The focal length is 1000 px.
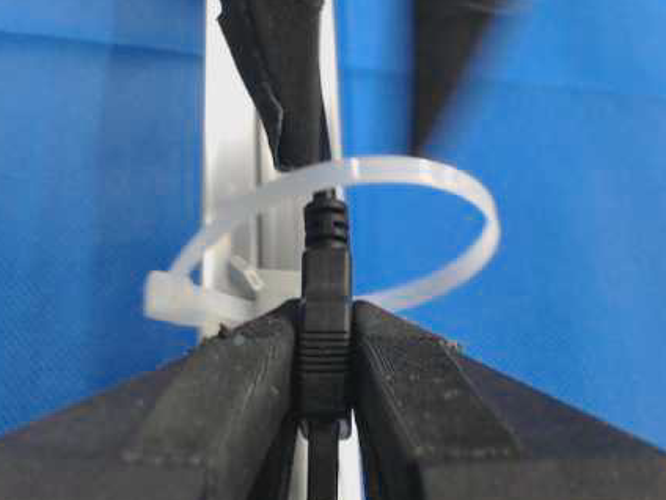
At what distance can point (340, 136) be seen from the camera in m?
0.244

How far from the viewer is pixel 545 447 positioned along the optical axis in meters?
0.078

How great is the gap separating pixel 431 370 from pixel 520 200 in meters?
0.146

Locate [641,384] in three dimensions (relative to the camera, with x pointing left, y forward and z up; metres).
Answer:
(-0.069, 0.225, -0.030)

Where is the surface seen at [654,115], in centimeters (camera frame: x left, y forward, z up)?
(-8.6, 27.0, 3.6)

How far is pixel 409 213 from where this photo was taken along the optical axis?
23.9 centimetres

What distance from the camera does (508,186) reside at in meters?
0.249

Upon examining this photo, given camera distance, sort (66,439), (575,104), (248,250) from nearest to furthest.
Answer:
1. (66,439)
2. (248,250)
3. (575,104)

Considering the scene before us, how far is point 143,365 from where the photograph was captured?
207 mm

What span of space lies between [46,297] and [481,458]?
0.155 metres

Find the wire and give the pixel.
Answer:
(325, 319)

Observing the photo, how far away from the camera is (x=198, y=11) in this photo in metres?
0.263

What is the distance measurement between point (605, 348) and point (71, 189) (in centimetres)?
12.7

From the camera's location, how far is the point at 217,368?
108 mm

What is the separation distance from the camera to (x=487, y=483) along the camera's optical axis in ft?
0.235

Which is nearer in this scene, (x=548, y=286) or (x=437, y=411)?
(x=437, y=411)

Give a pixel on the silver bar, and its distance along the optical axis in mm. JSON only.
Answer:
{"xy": [239, 154], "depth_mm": 214}

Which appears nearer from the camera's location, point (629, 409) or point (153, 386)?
point (153, 386)

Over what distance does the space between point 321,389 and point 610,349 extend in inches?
4.30
